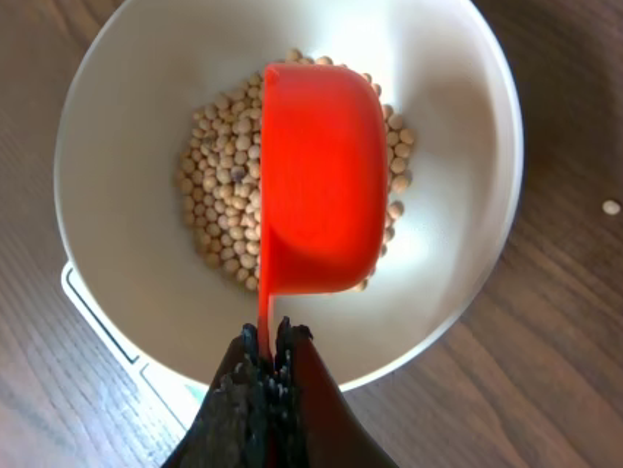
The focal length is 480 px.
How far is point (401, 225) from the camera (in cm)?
20.5
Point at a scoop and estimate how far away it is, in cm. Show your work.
Position in the image: (325, 168)
Edge pixels: (263, 210), (384, 213)
Size in the image = sqrt((384 - 263)**2 + (213 - 210)**2) = 121 px
Real size ~ 2.6 cm
Depth = focal length * real size / size in the image = 480 * 2.6 / 121 = 10.3 cm
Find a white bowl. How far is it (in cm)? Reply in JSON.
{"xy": [351, 0], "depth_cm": 18.9}
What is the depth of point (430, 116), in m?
0.196
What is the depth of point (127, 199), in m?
0.210
